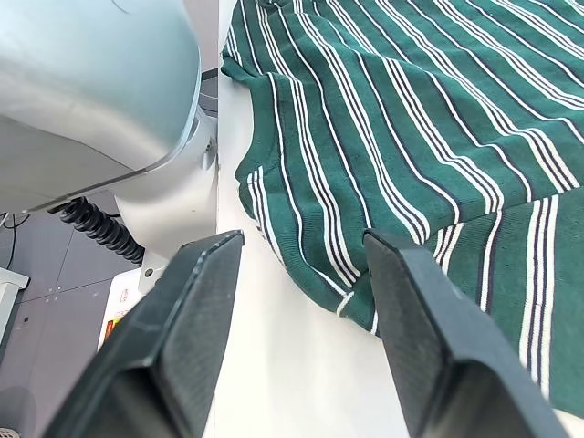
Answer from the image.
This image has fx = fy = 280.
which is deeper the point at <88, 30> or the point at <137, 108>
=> The point at <137, 108>
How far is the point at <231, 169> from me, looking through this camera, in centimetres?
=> 18.8 centimeters
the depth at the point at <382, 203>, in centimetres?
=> 13.7 centimeters
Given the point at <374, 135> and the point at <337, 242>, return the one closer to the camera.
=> The point at <337, 242>
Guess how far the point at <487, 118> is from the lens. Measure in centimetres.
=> 15.6 centimeters
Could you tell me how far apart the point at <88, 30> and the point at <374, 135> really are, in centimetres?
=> 13.9 centimeters
